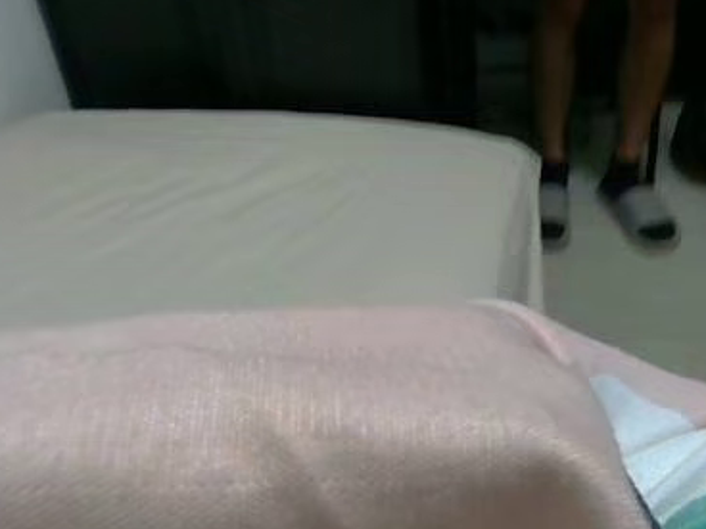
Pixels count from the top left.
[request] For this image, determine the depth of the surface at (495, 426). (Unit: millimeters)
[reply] 62 millimeters.
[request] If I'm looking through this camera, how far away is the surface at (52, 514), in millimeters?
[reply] 64 millimeters.
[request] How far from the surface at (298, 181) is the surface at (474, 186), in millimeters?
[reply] 221 millimeters.
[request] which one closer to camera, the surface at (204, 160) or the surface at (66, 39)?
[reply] The surface at (204, 160).
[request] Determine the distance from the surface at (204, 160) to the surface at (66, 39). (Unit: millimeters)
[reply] 423 millimeters.
